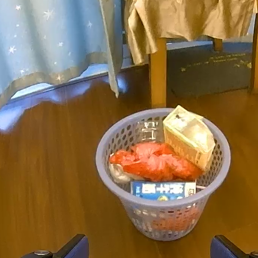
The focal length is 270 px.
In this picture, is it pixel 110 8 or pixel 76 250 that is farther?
pixel 110 8

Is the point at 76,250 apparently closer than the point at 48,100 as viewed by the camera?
Yes

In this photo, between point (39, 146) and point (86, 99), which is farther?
point (86, 99)

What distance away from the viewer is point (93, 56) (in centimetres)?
109.1

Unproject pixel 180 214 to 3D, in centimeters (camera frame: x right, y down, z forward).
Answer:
(9.0, 14.7, 46.5)

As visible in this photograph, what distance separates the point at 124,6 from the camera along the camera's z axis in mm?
827

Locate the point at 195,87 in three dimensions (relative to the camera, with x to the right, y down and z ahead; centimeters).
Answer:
(23.8, -15.7, 100.2)

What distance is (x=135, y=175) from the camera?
48.3 centimetres

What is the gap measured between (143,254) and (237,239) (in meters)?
0.212

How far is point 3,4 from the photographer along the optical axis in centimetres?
84.1

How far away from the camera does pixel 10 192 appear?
0.736m

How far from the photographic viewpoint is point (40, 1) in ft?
2.789

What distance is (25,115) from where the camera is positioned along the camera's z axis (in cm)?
100.5

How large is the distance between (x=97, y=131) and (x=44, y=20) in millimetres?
438

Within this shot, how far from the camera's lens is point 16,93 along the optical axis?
1.116 meters

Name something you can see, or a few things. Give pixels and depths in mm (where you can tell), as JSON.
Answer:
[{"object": "blue carton", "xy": [164, 191], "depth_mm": 494}, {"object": "crumpled red plastic bag", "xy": [158, 161], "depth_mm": 474}, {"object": "lavender mesh waste basket", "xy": [169, 219]}, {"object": "beige packet", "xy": [188, 137], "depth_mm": 465}]

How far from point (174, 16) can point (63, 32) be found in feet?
1.439

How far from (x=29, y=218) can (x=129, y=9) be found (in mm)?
606
